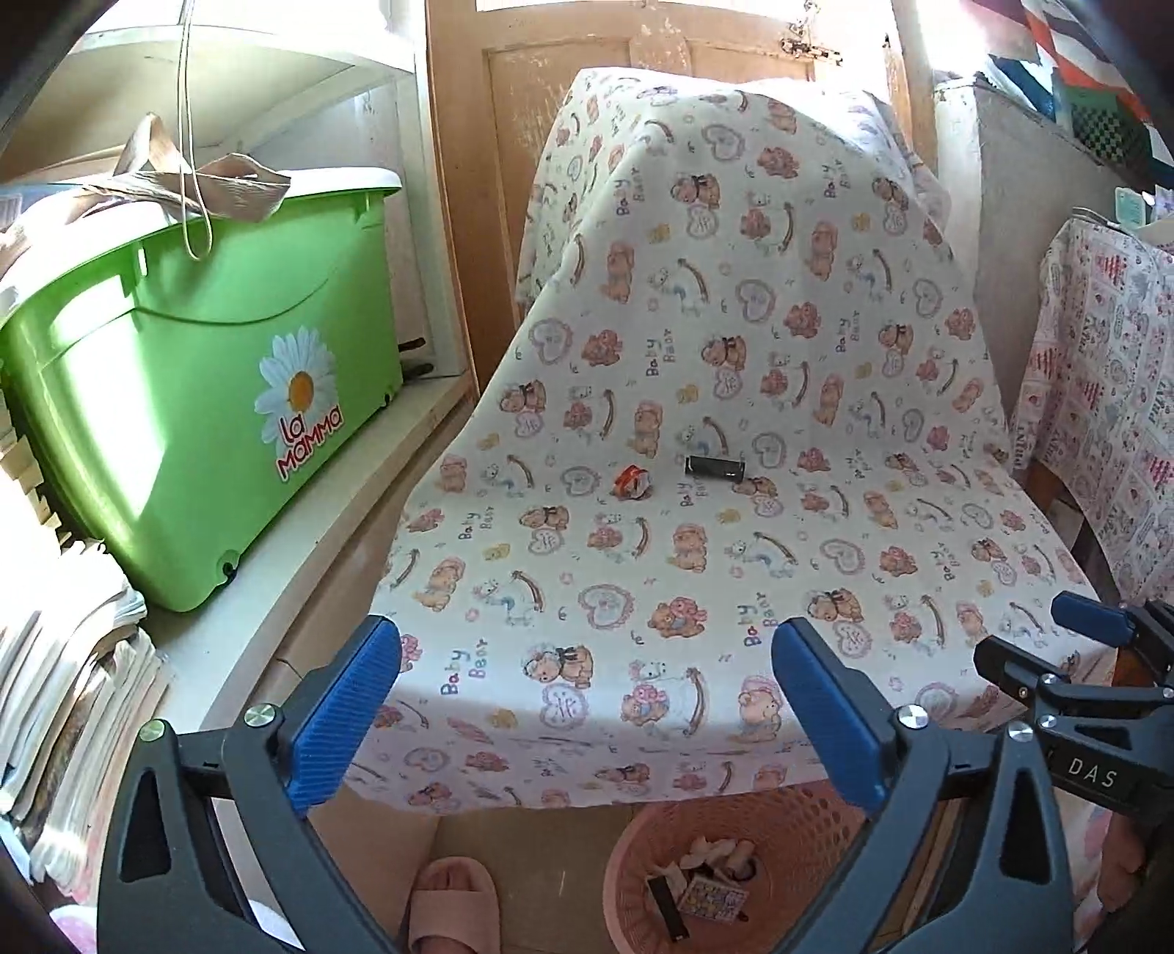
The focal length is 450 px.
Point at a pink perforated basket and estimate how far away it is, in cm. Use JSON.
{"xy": [800, 822], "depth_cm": 33.5}
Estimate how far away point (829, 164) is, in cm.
24.3
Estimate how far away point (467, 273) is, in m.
0.64
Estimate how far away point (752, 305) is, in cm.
31.3
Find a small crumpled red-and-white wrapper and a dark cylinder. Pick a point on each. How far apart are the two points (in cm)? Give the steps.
Small crumpled red-and-white wrapper: at (632, 482), depth ≈ 34.1 cm
Dark cylinder: at (715, 467), depth ≈ 35.4 cm
Offset across the image ≈ 7.0 cm
Depth offset = 35.4 - 34.1 = 1.3 cm
Straight-line distance = √(offset across the image² + depth offset²) = √(7.0² + 1.3²) = 7.1 cm
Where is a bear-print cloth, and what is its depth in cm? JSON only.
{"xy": [734, 366], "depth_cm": 33.8}
